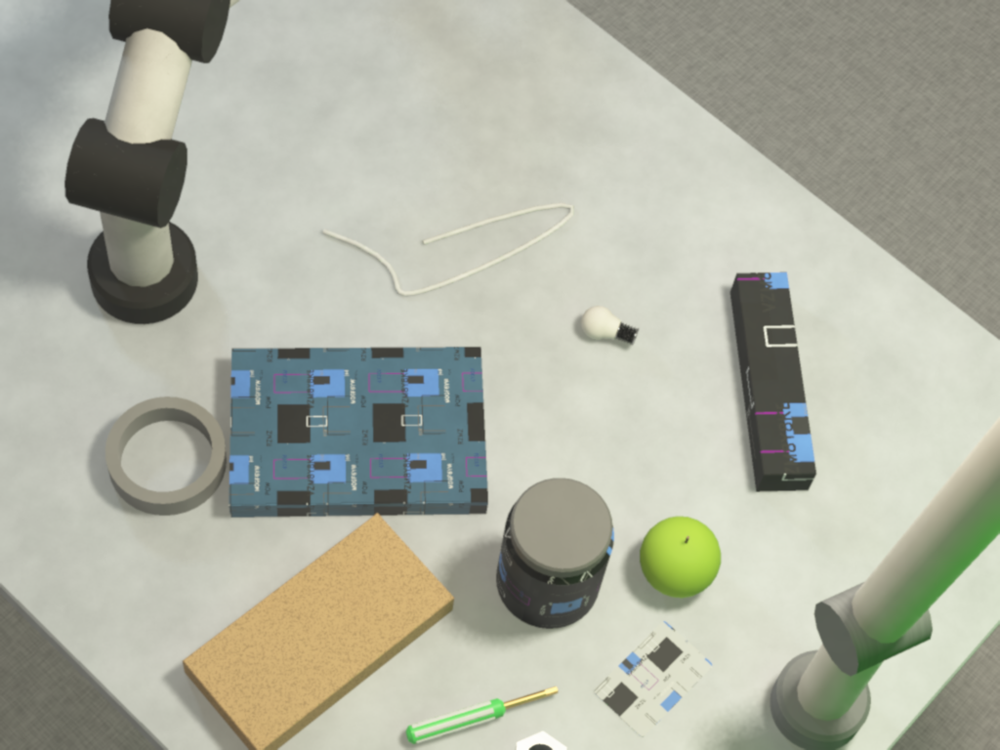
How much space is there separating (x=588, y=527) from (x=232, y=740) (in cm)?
32.2

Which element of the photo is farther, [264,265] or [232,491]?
[264,265]

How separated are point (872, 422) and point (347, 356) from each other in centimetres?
45.4

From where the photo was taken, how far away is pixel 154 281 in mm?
1695

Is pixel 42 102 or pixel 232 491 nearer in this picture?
pixel 232 491

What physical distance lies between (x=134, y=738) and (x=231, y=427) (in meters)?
0.901

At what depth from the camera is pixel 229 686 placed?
154.4cm

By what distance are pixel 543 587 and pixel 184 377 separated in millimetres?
377

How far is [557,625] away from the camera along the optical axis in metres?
1.604

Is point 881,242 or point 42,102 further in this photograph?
point 881,242

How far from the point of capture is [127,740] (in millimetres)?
2427

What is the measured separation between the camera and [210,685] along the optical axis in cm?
154.4

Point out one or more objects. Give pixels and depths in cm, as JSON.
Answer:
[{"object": "card", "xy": [652, 679], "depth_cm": 160.2}, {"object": "screwdriver", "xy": [468, 717], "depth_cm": 156.0}]

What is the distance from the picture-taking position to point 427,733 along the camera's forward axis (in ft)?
5.097

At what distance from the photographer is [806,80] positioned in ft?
9.714

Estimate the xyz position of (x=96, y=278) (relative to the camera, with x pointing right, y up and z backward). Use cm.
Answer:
(-34.1, 8.1, -169.5)

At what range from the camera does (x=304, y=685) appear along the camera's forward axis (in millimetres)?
1549

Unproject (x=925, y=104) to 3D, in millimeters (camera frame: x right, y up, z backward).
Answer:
(627, 398, -2956)
